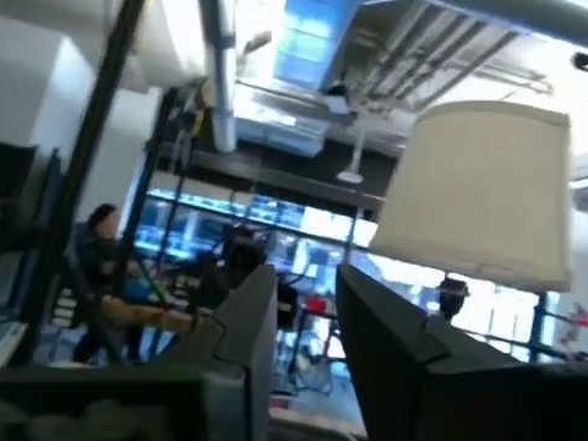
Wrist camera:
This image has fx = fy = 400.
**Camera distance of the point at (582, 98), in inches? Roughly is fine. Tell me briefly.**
The point at (582, 98) has a depth from the camera of 136 in.

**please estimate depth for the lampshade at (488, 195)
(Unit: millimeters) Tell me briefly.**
The lampshade at (488, 195) appears at a camera distance of 497 mm.

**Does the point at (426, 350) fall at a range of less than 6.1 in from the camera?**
yes

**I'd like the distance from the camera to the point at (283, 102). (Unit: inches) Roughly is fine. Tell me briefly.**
The point at (283, 102) is at a depth of 175 in.

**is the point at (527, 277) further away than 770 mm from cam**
no

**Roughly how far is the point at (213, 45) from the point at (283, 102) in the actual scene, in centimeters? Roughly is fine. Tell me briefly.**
The distance separating the point at (213, 45) and the point at (283, 102) is roughly 120 cm.

